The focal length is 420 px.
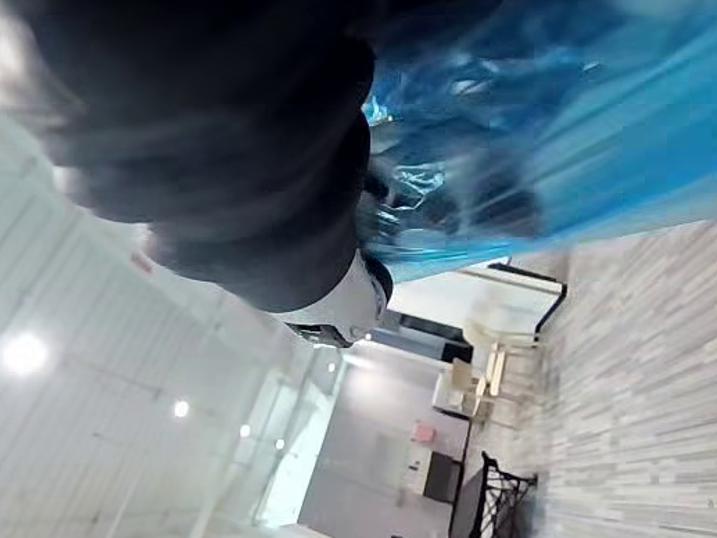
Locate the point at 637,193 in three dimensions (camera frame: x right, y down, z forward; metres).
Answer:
(0.090, -0.024, 0.139)

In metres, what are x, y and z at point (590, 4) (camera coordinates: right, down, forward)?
(0.046, -0.053, 0.085)

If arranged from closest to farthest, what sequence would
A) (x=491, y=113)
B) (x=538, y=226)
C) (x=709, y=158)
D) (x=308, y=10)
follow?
1. (x=308, y=10)
2. (x=491, y=113)
3. (x=709, y=158)
4. (x=538, y=226)

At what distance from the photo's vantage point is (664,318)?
1717 mm

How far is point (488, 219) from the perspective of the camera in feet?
0.537

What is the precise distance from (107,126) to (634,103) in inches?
4.99

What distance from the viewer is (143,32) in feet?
0.218

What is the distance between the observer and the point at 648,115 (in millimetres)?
111

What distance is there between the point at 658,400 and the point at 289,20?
6.631 feet

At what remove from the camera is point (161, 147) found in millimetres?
94

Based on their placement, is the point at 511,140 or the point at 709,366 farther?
the point at 709,366

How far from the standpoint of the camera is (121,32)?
0.062m

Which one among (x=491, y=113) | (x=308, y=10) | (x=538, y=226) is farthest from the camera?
(x=538, y=226)

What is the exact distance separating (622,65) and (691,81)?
17 millimetres

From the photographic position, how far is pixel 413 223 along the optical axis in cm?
18.9

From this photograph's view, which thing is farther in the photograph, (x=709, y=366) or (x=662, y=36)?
(x=709, y=366)

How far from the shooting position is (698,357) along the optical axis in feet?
4.719

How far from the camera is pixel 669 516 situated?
54.69 inches

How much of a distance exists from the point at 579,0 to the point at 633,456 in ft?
6.911

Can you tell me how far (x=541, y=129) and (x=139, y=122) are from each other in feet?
0.294

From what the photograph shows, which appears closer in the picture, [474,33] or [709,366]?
[474,33]

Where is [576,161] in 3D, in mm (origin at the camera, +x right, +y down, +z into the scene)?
(61, -30, 120)
